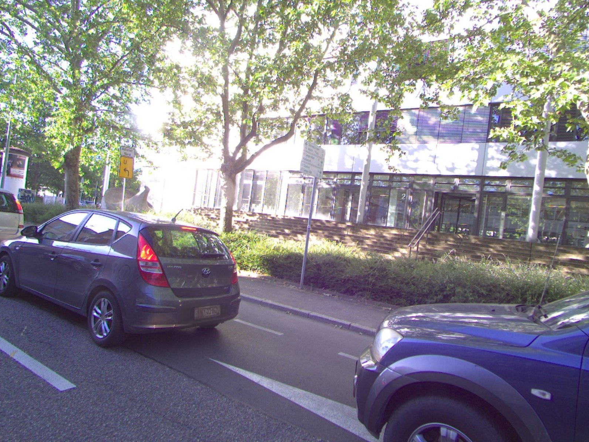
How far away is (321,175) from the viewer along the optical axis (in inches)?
368

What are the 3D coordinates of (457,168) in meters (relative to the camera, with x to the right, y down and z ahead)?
(8.85, -2.73, 19.64)

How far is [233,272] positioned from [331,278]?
4.49 meters

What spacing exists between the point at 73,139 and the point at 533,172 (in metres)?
22.1

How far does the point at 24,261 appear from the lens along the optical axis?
5.05 meters

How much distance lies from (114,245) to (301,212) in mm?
21104

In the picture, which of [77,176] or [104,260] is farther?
[77,176]

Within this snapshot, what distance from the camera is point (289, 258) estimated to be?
10.2 metres

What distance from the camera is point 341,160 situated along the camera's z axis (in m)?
23.5

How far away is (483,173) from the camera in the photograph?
18930mm

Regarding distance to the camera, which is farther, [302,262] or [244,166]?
[244,166]

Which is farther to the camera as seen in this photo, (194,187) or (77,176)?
(194,187)

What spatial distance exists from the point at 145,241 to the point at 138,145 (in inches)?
825

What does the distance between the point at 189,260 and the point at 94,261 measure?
3.62 ft

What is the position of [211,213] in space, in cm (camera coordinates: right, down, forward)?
(-519, -42, 2289)

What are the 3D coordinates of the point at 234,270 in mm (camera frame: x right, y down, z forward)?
(-824, 664, 5021)

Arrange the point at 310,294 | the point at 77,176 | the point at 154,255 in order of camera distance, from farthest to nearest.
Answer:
the point at 77,176 → the point at 310,294 → the point at 154,255

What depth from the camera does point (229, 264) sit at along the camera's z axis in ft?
15.6

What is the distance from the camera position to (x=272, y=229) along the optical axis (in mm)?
18978

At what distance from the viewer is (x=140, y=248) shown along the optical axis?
3.97m

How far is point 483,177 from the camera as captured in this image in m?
19.1

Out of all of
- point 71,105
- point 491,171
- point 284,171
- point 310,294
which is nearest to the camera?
point 310,294

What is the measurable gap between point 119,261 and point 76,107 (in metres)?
14.8
